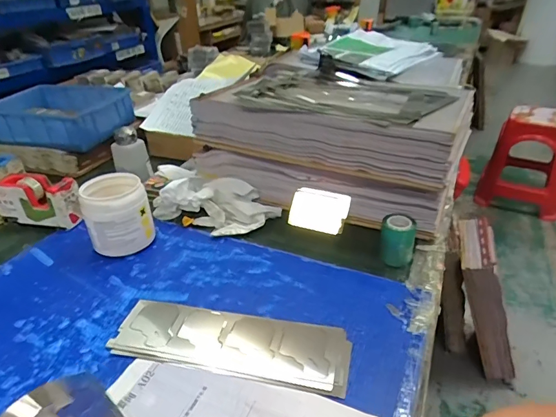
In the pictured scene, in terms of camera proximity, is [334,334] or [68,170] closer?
[334,334]

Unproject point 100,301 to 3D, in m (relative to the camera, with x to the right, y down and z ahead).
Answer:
(-0.241, 0.127, 0.552)

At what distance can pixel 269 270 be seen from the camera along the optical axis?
592 mm

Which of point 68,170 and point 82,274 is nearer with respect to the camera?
point 82,274

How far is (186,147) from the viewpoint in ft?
3.01

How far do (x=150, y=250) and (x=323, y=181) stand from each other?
0.30 m

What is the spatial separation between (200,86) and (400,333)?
75.1cm

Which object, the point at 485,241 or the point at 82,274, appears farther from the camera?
the point at 485,241

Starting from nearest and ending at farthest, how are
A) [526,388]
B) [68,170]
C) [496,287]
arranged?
[68,170] < [496,287] < [526,388]

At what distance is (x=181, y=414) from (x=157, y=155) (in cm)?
68.2

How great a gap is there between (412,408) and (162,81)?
0.99m

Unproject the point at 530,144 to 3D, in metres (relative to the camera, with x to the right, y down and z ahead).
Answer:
(1.322, -0.333, 2.067)

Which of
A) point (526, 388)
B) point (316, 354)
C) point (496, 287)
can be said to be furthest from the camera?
point (526, 388)

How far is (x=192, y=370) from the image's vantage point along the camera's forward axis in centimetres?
44.9

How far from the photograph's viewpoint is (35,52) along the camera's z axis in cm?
201.1

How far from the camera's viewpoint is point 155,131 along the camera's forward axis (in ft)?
3.03

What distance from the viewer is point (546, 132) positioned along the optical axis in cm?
187.9

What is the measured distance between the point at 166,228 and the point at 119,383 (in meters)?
0.30

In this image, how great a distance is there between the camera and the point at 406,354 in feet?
1.52

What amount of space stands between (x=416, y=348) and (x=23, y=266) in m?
0.58

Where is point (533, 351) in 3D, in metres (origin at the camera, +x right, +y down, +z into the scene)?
(0.862, 0.482, 1.331)

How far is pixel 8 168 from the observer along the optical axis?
768 millimetres

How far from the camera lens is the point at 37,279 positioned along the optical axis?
594 millimetres
